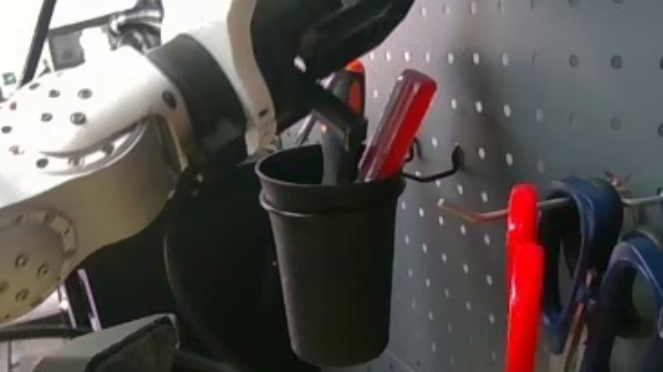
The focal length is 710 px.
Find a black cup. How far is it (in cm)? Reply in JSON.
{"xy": [333, 230], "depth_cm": 36.7}
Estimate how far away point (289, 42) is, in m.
0.292
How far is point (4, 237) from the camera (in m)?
0.240
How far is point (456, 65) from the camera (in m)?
0.359
